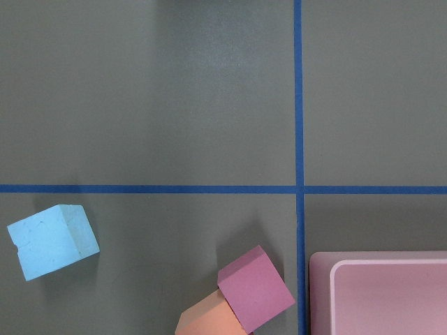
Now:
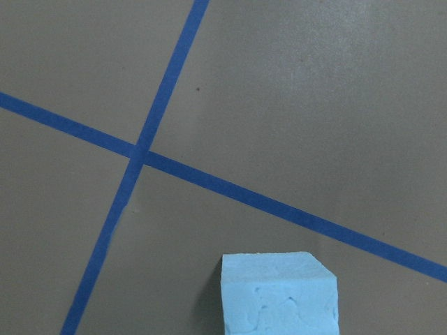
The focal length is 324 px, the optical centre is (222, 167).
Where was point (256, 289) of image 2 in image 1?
[24, 223]
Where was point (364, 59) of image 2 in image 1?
[78, 98]
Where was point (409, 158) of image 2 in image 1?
[117, 138]
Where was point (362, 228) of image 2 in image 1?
[105, 182]
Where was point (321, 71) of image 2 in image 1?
[58, 111]
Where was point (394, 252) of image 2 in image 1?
[126, 189]
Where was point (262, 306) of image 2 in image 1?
[29, 230]
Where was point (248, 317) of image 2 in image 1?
[24, 237]
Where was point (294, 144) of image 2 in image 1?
[56, 152]
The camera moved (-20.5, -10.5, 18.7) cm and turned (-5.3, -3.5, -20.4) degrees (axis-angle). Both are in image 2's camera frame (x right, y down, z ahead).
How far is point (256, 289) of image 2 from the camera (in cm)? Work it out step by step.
Same point in image 1: (24, 223)
Lens distortion: small
Corrected for the turn = (24, 223) rotated by (5.3, 3.5, 20.4) degrees = (49, 126)
Disparity in x = 49 - 256 = -207 px
Pixels from centre = 49 - 222 = -173 px
Depth = (focal length × move right - pixels from centre × move ahead) / disparity = (324 × (-20.5) - (-173) × 18.7) / (-207) = (-6642 - (-3235.1)) / (-207) = -3406.9 / (-207) = 16.5 cm
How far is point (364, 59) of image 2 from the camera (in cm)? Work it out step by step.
Same point in image 1: (78, 98)
Lens distortion: small
Corrected for the turn = (78, 98) rotated by (5.3, 3.5, 20.4) degrees = (135, 25)
Disparity in x = 135 - 364 = -229 px
Pixels from centre = 135 - 222 = -87 px
Depth = (focal length × move right - pixels from centre × move ahead) / disparity = (324 × (-20.5) - (-87) × 18.7) / (-229) = (-6642 - (-1626.9)) / (-229) = -5015.1 / (-229) = 21.9 cm
